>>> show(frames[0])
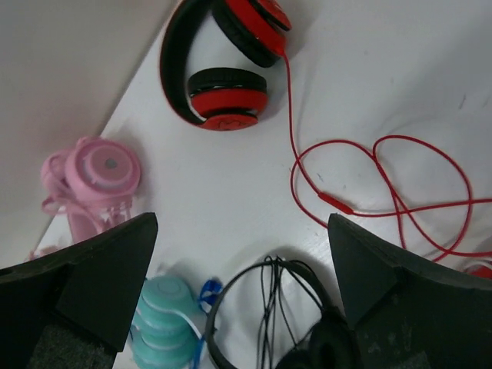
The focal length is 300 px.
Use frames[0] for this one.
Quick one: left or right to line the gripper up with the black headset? right
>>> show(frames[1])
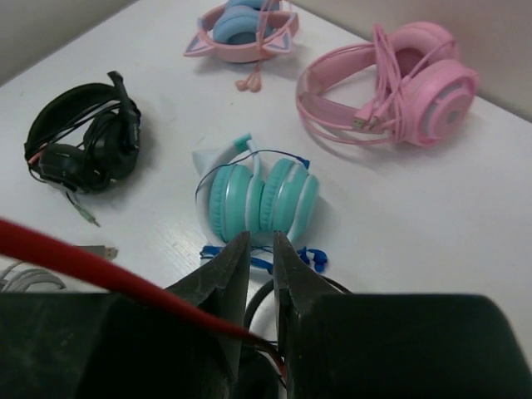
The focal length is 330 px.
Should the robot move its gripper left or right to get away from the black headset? right
